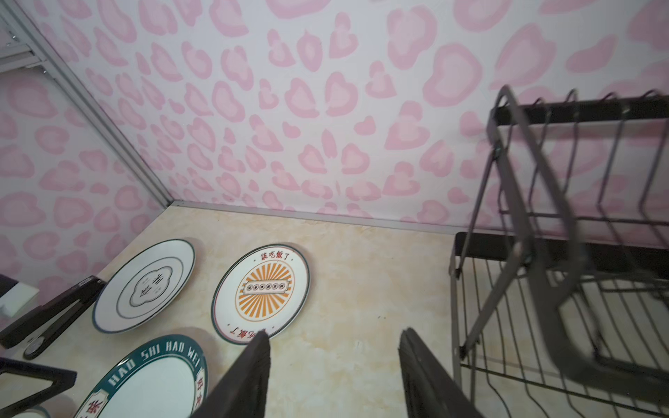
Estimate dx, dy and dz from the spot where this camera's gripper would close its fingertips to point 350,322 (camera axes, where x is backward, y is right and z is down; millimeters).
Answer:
(-263, 28, 110)

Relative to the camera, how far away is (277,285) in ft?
1.39

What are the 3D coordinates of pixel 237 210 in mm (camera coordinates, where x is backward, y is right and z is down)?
(-630, -256, 1)

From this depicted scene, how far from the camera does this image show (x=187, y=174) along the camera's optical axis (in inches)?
25.40

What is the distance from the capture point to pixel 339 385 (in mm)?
305

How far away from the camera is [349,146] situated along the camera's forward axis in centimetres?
42.5

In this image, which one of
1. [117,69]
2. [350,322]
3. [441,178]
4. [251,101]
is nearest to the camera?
[350,322]

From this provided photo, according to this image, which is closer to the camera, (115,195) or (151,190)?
(115,195)

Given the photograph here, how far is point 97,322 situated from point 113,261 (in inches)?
7.99

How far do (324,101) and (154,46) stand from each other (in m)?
0.33

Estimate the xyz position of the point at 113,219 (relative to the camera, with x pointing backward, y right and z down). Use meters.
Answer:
(-0.643, -0.604, 0.024)

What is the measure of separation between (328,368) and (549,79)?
44.0cm

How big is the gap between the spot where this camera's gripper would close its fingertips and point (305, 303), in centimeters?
31.8

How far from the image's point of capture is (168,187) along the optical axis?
0.72 metres

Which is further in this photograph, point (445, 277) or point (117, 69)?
point (117, 69)

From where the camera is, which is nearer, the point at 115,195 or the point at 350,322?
the point at 350,322

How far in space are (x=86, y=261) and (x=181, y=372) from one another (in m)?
0.48

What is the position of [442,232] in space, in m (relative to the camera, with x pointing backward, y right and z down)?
(-0.444, 0.210, 0.040)

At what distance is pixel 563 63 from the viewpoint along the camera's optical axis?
0.870ft

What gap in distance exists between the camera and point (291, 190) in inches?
21.57

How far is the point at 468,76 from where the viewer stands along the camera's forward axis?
303 millimetres

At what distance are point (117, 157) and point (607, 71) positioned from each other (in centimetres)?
97.0

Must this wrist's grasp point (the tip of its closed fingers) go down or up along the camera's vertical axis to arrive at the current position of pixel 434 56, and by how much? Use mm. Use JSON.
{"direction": "up", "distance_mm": 237}

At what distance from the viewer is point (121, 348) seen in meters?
0.41

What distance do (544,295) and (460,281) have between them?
0.29 meters

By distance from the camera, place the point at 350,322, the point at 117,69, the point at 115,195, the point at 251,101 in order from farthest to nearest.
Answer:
the point at 115,195 → the point at 117,69 → the point at 251,101 → the point at 350,322

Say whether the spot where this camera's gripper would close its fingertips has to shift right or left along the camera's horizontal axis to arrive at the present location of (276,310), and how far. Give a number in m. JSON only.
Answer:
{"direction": "left", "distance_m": 0.092}
